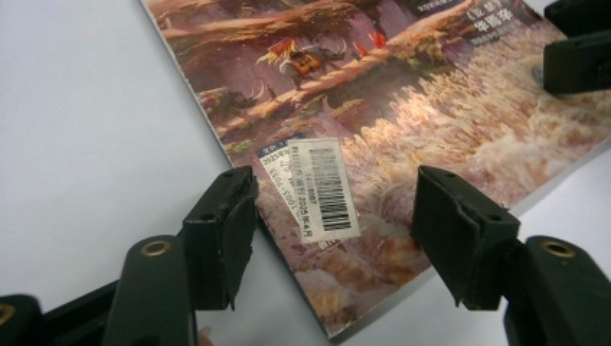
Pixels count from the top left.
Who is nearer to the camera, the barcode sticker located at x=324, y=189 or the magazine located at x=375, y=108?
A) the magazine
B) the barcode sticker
B)
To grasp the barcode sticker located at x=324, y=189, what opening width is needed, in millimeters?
17 millimeters
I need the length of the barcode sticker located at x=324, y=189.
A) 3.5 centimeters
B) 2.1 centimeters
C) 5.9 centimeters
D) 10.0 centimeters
A)
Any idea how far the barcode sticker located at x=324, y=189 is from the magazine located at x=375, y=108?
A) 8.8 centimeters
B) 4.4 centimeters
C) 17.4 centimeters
B)
